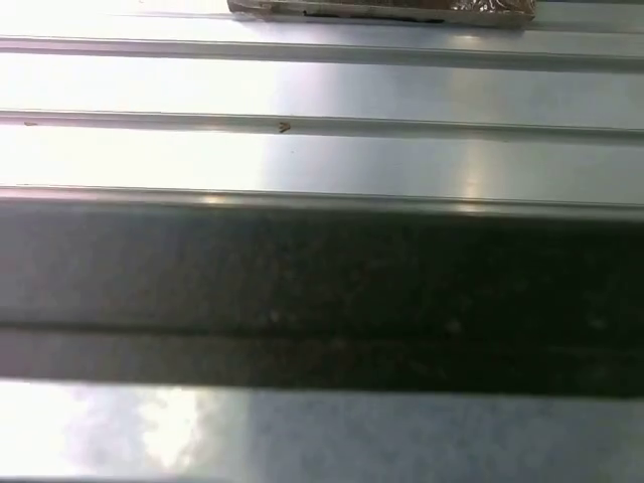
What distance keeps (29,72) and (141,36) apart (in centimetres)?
6.0

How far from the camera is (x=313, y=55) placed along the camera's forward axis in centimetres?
21.0

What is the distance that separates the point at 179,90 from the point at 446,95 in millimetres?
138

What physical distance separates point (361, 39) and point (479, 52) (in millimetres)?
62

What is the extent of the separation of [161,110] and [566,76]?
0.21 metres

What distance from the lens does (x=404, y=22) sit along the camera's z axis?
8.38 inches

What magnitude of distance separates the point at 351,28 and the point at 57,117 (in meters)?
0.16

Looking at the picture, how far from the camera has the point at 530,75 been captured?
0.21 metres

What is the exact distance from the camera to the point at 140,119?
0.20 metres

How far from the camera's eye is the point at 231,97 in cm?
20.5

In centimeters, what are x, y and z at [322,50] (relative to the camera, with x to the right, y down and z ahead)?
(0.2, -10.3, 21.0)

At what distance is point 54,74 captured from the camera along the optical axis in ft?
0.68

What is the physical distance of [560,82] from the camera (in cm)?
20.8

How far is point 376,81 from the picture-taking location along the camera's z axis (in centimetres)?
20.7

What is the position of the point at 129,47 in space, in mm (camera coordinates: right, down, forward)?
(-101, -105, 210)

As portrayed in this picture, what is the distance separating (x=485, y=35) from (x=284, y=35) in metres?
0.11

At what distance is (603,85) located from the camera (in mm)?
209

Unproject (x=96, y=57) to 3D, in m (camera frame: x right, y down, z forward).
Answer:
(-0.118, -0.100, 0.209)
